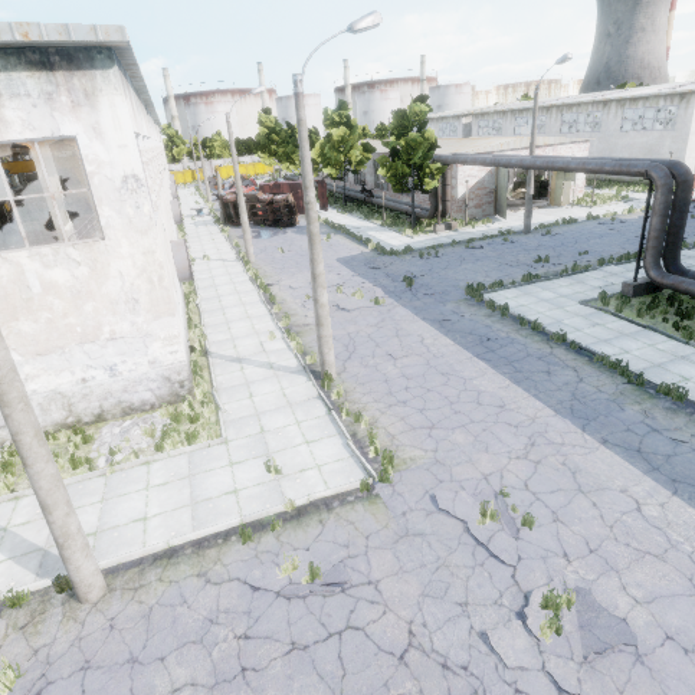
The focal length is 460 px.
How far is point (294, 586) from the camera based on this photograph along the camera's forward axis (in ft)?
28.5

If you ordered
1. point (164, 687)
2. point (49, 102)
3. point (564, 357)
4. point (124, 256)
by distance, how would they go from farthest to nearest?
1. point (564, 357)
2. point (124, 256)
3. point (49, 102)
4. point (164, 687)

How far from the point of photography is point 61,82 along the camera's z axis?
10.4 meters

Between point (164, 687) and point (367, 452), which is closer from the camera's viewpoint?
point (164, 687)

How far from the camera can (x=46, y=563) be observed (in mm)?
9517

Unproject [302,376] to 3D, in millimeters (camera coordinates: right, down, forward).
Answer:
(-1513, 922, 15632)

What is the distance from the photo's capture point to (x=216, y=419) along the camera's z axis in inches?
521

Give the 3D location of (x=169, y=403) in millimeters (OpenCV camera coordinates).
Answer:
(-5626, 1721, 14544)

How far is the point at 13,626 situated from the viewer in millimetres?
8353

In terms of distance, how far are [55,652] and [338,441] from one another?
692 centimetres

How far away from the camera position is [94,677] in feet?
24.6

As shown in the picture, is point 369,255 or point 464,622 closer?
point 464,622

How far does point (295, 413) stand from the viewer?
44.8ft

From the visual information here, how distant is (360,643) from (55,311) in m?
11.0

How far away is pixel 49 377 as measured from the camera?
42.6ft

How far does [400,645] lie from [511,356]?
34.2 feet

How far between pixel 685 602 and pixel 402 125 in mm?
29965

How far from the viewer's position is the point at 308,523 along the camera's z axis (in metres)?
9.96

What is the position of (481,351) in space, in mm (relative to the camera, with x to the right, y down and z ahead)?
(4667, 96, 16220)

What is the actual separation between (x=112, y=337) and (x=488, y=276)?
17605mm

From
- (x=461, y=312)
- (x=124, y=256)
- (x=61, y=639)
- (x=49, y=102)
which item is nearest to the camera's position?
(x=61, y=639)

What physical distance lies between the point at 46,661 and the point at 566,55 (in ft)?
104

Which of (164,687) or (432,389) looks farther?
(432,389)
